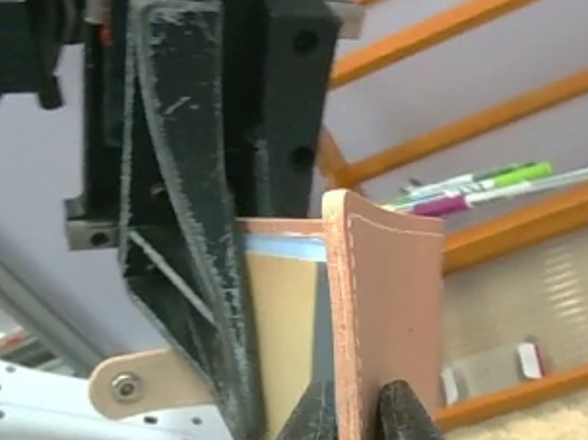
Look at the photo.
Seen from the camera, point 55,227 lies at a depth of 749 millimeters.
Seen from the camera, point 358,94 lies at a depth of 647 millimeters.
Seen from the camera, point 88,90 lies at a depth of 241 millimeters.
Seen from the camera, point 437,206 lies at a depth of 554 millimeters.
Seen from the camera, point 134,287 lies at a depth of 251 millimeters.
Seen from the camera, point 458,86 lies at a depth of 635 millimeters.
